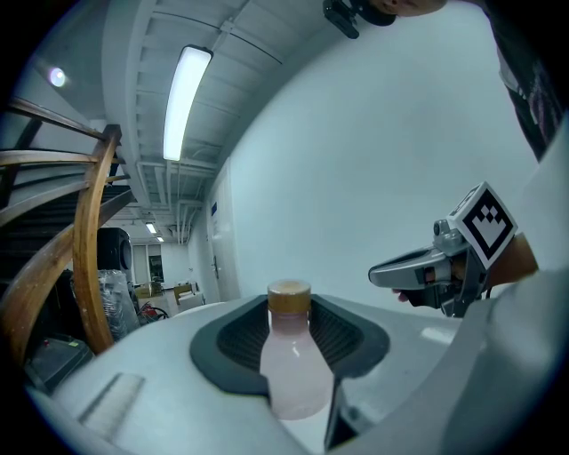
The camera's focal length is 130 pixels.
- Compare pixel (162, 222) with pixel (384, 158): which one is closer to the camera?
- Pixel (384, 158)
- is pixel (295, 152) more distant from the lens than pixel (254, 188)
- No
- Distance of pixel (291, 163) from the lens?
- 62.5 cm
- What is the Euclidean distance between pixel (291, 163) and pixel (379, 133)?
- 40.4 cm
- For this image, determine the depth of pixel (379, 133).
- 33.7 cm
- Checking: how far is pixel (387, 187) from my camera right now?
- 34.4 cm
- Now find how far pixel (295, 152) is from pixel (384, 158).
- 40.1 cm
